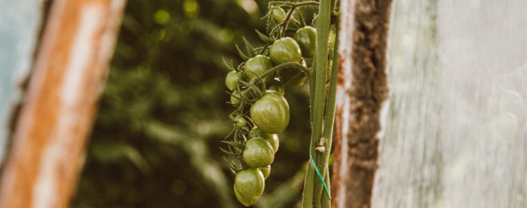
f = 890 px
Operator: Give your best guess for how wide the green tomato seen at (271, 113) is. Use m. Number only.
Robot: 0.032
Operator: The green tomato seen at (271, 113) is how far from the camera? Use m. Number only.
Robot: 0.721
